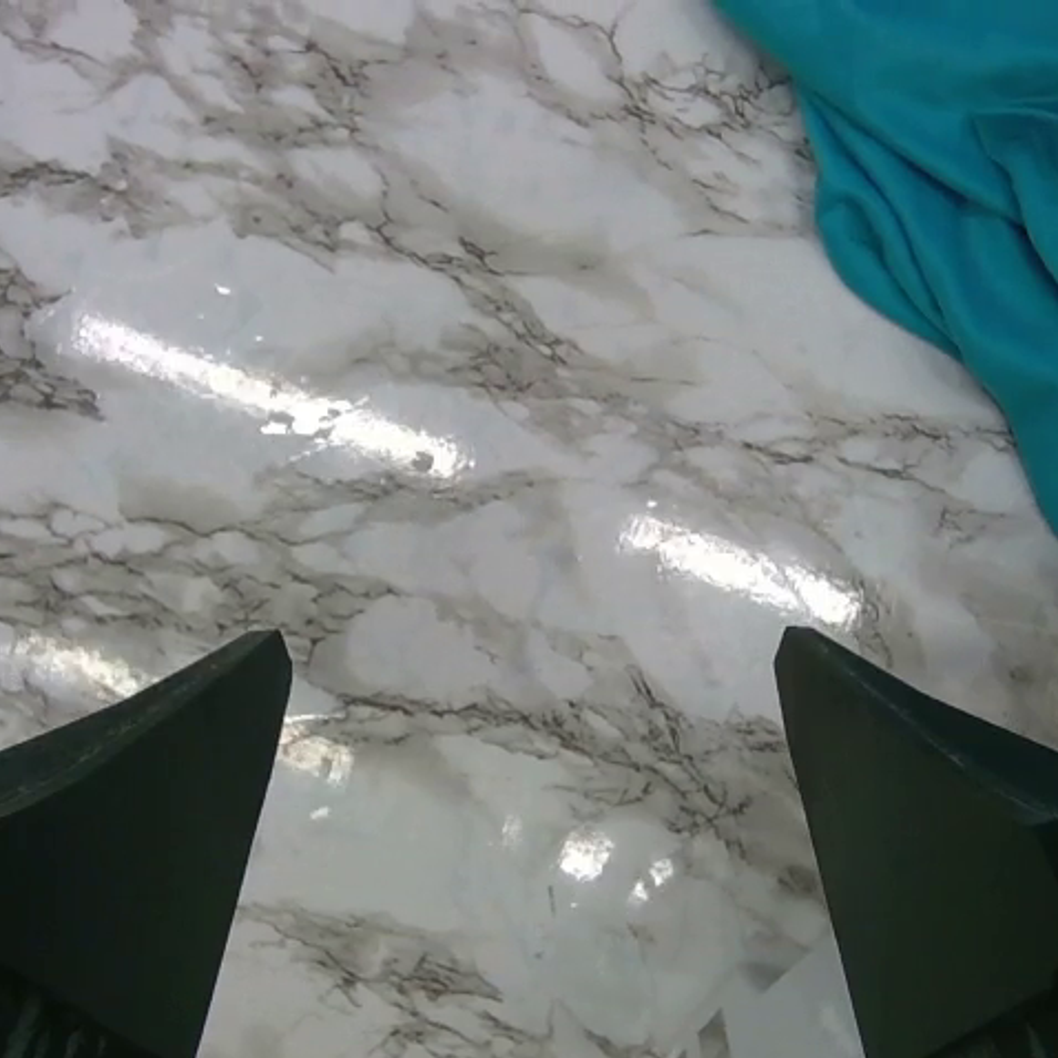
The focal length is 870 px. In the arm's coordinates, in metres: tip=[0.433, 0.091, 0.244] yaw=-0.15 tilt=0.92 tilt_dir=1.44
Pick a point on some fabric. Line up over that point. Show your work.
Fabric: pixel (1041, 167)
Going straight down, the gripper lands at: (564, 605)
Offset right in the picture ≈ 0.186 m
Offset up in the picture ≈ 0.166 m
Picture right, in the arm's axes = (cos(yaw), sin(yaw)) = (cos(-0.15), sin(-0.15)) = (0.989, -0.149)
Picture up, in the arm's axes = (-sin(yaw), cos(yaw)) = (0.149, 0.989)
Move = offset right × picture right + offset up × picture up = 0.186 × (0.989, -0.149) + 0.166 × (0.149, 0.989) = (0.209, 0.136) m
Target = tip + move = (0.433, 0.091) + (0.209, 0.136) = (0.642, 0.227) m
Distance to move = √(0.209² + 0.136²) = 0.249 m
Lined up before the move (within 0.02 m)? 0.249 ≥ 0.02, so no
